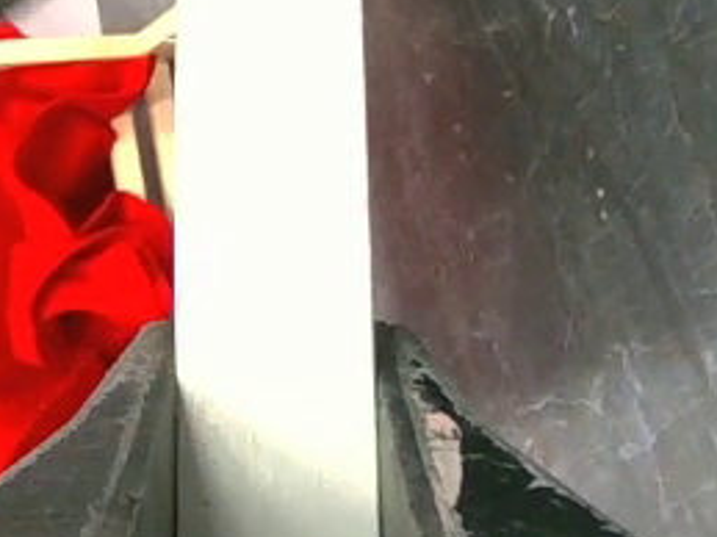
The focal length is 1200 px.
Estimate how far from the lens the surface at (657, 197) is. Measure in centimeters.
Around 37.7 centimeters.

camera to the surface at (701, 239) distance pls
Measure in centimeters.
The camera is 36.5 centimeters from the surface at (701, 239).

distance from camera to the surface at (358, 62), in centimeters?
13.0 centimeters.

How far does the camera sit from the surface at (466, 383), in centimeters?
Close to 47.5 centimeters.

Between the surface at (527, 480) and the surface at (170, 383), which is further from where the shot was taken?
Looks like the surface at (170, 383).

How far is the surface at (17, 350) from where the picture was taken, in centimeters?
The surface at (17, 350) sits about 59.8 centimeters away.

